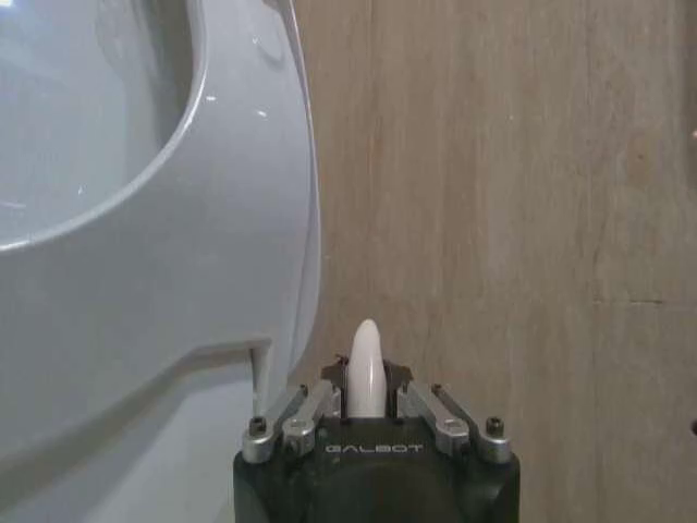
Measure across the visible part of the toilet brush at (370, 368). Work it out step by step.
Real span ≈ 1.9 cm
Edges: (347, 368), (383, 368)
Apparent span = 383 - 347 = 36 px
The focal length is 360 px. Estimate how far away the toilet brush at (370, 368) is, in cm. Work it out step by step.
Depth = focal length × real span / apparent span = 360 × 1.9 / 36 = 19.0 cm
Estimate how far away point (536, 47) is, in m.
0.436
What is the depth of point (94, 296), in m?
0.151
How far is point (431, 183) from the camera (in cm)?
50.5
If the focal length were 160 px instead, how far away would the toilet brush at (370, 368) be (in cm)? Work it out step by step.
Depth = focal length × real span / apparent span = 160 × 1.9 / 36 = 8.4 cm
